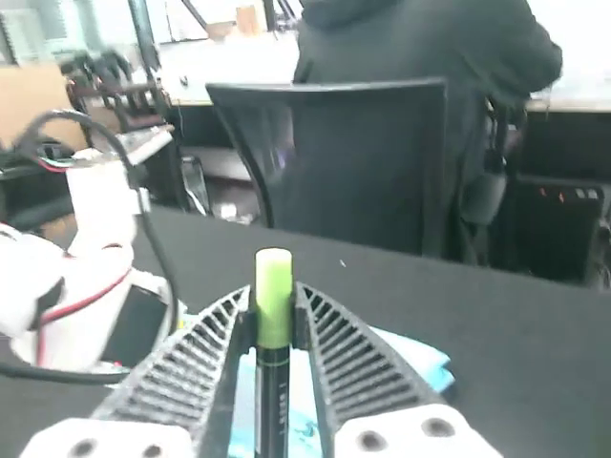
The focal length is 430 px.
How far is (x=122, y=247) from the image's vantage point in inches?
7.42

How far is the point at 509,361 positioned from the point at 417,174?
0.420m

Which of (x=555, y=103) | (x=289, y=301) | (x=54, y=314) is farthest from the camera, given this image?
(x=555, y=103)

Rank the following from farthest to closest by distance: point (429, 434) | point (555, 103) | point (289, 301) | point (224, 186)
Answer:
1. point (224, 186)
2. point (555, 103)
3. point (289, 301)
4. point (429, 434)

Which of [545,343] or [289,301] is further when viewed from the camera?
[545,343]

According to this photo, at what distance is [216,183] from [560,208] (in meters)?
1.667

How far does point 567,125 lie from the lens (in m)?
1.408

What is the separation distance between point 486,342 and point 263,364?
294 millimetres

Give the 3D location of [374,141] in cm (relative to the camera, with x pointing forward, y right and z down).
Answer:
(71.1, 9.7, -14.5)

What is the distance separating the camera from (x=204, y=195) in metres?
2.198

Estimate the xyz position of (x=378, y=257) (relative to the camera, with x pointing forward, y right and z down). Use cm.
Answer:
(50.9, 7.4, 3.3)

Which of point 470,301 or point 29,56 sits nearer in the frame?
point 470,301

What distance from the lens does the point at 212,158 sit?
92.15 inches

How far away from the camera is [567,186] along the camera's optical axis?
1.484 meters

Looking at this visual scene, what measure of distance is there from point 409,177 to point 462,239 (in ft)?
0.912

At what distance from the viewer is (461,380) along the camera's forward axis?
0.331 meters

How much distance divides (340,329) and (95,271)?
0.119m

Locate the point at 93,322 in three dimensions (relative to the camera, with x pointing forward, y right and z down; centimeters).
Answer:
(17.0, -8.7, 3.6)

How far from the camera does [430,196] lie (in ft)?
2.417

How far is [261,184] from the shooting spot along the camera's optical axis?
877 mm

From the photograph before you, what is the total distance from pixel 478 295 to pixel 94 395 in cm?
35.4

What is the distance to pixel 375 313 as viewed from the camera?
0.413m

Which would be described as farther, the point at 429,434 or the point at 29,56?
the point at 29,56
